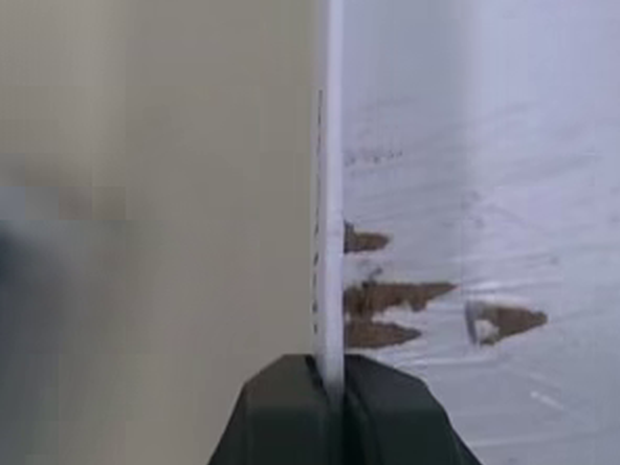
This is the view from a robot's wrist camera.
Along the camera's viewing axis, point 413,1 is 13.9 centimeters out.
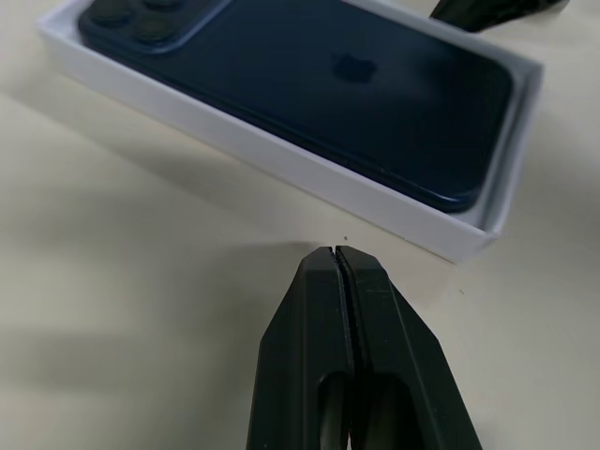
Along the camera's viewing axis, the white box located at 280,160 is 11.7 centimeters out.
